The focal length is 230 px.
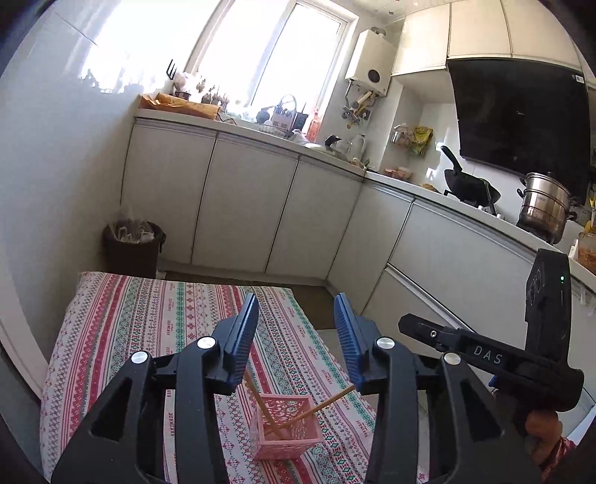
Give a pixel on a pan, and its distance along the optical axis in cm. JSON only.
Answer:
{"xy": [469, 186], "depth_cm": 79.2}

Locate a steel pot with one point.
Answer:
(546, 209)

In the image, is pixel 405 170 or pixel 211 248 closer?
pixel 211 248

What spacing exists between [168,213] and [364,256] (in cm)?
97.8

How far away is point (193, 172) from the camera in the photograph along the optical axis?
0.89 metres

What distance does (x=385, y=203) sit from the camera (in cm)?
104.8

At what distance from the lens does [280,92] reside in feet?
4.76

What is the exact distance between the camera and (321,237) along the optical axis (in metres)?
1.27

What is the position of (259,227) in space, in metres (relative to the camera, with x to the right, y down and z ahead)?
(-0.190, -0.080, 1.119)

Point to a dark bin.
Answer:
[132,242]

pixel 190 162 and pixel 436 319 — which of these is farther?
pixel 190 162

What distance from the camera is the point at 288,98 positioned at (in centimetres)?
138.5

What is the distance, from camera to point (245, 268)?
1188 mm

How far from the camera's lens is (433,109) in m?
1.31

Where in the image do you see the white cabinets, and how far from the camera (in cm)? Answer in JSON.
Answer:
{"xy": [242, 209], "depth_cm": 104.7}

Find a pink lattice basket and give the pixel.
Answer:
[285, 432]

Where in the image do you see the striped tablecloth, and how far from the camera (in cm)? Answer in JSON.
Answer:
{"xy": [149, 317], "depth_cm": 39.1}

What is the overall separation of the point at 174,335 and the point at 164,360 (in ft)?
1.33

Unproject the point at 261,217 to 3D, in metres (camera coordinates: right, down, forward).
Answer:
(-0.176, -0.126, 1.102)

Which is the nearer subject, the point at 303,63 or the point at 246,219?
the point at 246,219

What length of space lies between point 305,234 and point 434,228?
0.66 meters

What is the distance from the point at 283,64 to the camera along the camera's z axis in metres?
1.35

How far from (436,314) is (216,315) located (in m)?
0.75
